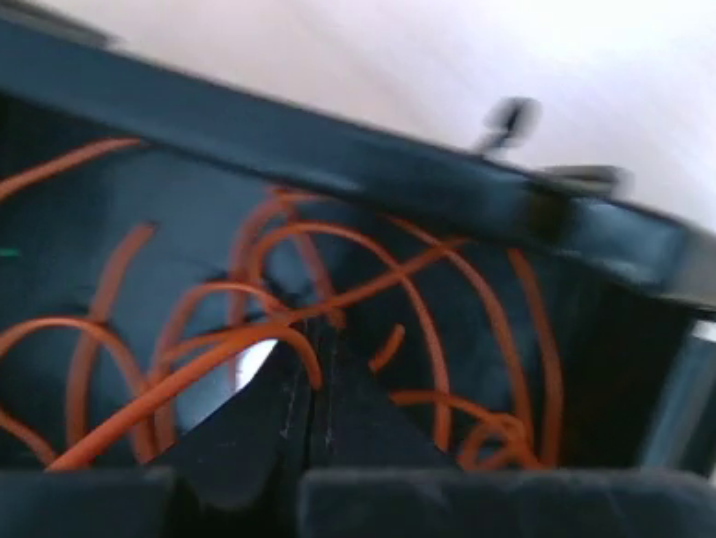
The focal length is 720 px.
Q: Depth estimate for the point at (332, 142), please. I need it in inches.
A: 3.4in
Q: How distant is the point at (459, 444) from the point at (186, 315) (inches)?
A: 2.7in
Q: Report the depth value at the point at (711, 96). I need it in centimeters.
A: 15.5cm
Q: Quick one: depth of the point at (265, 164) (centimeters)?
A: 8.8cm
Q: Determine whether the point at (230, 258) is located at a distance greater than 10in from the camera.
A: no
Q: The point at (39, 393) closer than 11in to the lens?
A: yes
